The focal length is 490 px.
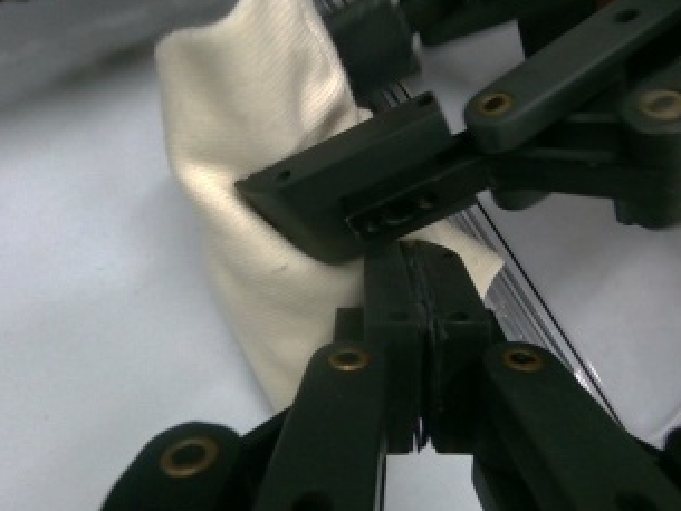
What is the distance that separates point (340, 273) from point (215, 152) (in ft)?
0.095

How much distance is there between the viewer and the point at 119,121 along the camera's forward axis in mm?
122

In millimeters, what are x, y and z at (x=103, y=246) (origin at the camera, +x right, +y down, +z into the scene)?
(-55, -2, 115)

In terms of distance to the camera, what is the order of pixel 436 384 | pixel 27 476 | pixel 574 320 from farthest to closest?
pixel 574 320
pixel 27 476
pixel 436 384

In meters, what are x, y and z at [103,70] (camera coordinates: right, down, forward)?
(-0.059, -0.046, 0.123)

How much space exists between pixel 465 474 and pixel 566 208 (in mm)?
86

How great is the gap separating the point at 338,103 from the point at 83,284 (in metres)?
0.073

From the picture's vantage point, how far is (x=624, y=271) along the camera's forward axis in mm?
152

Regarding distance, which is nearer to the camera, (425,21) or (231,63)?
(231,63)

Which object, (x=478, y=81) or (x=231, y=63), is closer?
(x=231, y=63)

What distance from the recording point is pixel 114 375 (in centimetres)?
11.0

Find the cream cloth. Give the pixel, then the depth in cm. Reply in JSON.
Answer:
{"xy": [244, 128], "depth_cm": 7.5}

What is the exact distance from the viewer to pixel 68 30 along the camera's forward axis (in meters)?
0.122

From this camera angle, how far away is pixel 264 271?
0.270ft

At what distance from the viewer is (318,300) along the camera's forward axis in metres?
0.086

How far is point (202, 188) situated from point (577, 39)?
63 mm

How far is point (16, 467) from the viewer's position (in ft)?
0.336

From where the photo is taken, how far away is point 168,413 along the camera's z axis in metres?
0.111
